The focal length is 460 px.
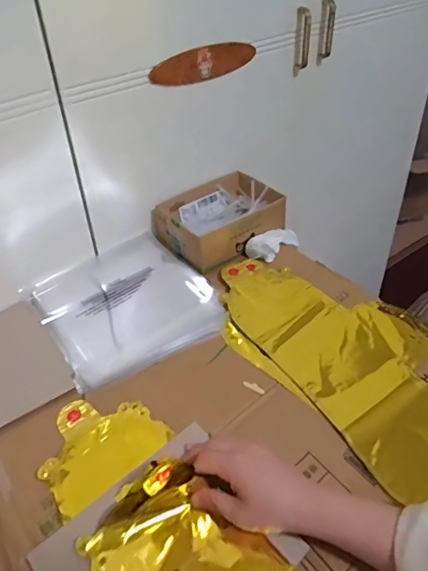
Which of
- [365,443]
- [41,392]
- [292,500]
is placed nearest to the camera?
[292,500]

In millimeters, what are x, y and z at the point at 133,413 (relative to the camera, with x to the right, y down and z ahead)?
(-91, 141, 548)

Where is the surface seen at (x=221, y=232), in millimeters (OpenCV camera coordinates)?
(12, -84, 698)

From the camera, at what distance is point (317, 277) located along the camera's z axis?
0.693m

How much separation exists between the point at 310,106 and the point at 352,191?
0.317 meters

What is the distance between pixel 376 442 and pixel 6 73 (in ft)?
2.141

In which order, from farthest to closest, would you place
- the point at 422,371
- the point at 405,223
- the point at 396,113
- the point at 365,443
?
1. the point at 405,223
2. the point at 396,113
3. the point at 422,371
4. the point at 365,443

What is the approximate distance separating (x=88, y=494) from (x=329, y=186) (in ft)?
3.800

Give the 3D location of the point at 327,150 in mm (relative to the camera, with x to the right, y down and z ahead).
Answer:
(336, -401, 1309)

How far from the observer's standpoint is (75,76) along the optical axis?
2.009 feet

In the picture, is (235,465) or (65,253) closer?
(235,465)

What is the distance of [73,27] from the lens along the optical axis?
580 mm

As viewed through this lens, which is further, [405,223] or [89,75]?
[405,223]

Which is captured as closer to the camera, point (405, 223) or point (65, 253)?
point (65, 253)

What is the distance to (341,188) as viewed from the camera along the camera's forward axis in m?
1.393

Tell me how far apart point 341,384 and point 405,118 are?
0.874 m

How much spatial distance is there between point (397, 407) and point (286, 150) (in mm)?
1007

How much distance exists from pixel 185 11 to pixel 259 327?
738 millimetres

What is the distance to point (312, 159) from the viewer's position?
4.457 feet

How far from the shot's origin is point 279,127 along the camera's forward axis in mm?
1334

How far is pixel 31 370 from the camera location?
67.4 cm

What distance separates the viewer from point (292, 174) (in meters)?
1.440

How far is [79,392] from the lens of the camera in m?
0.575
